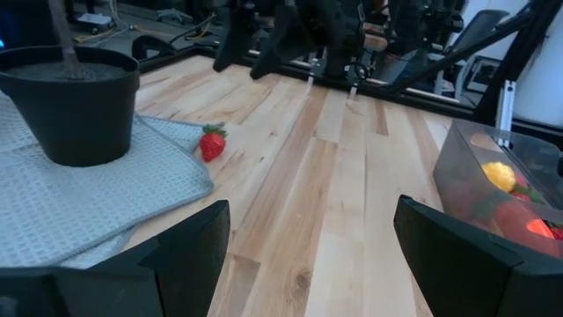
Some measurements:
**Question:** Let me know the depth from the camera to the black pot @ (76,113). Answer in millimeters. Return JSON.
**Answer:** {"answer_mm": 266}

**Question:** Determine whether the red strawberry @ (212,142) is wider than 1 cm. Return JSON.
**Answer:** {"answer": true}

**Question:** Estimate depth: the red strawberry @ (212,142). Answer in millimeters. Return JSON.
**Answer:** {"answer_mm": 367}

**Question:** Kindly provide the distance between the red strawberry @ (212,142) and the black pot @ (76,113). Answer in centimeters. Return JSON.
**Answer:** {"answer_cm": 14.6}

